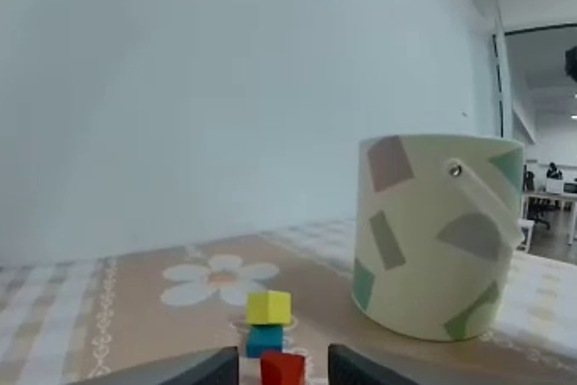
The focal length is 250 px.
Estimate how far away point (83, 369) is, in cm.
16.0
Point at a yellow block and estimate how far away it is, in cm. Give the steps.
Pixel: (269, 306)
Endpoints: (248, 307), (290, 307)
Size in pixels = 290 - 248 = 42 px
True size ≈ 3.9 cm
Depth = focal length * true size / size in pixels = 250 * 3.9 / 42 = 23.2 cm
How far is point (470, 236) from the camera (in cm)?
18.3
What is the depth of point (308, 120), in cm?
66.9
